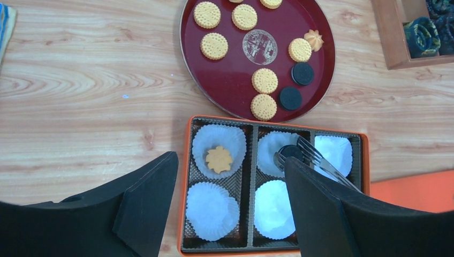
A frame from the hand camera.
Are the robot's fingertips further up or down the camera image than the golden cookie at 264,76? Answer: down
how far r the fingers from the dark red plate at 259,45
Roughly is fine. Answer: about 34 centimetres
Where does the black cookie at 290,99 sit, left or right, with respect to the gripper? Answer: right
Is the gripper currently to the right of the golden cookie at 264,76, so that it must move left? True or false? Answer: false
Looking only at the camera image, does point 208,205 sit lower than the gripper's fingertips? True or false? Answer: true
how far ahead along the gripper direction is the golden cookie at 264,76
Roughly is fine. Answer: about 26 centimetres
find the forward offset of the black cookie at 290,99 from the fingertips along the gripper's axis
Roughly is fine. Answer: about 24 centimetres
